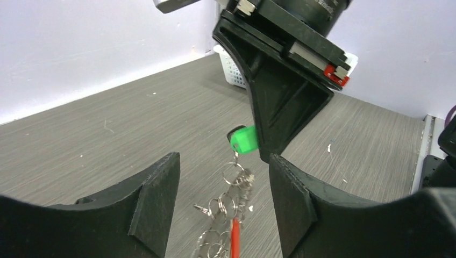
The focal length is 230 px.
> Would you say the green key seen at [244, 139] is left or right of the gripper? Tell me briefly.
Right, no doubt.
